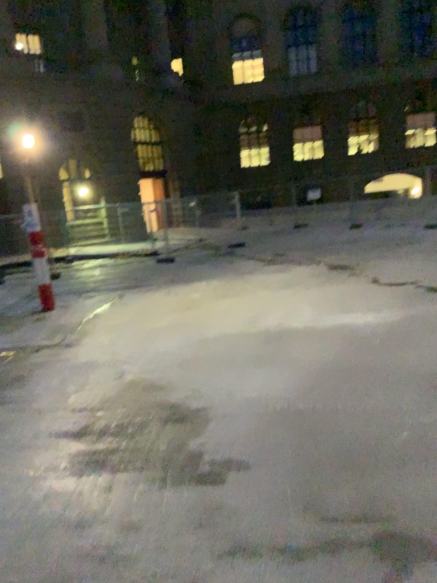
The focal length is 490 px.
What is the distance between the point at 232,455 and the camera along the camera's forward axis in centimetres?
316

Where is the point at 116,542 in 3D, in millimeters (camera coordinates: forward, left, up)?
(2445, 511, -1294)

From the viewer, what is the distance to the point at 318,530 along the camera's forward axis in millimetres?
2371

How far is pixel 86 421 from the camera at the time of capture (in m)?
3.91

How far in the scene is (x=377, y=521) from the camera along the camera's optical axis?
239 cm

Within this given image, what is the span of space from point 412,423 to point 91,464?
7.20 feet

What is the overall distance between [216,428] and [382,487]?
1.29 metres

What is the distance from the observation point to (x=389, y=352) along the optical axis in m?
4.77

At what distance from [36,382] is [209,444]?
232cm

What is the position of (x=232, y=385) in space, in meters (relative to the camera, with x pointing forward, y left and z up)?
(4.36, -0.13, -0.90)

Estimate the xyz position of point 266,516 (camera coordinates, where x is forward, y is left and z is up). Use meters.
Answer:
(2.51, -0.25, -1.20)

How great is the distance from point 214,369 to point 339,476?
84.5 inches

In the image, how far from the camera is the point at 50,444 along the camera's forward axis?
3582 millimetres

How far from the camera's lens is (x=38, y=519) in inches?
106

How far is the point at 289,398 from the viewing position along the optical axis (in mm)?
3957

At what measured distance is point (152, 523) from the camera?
8.41 ft
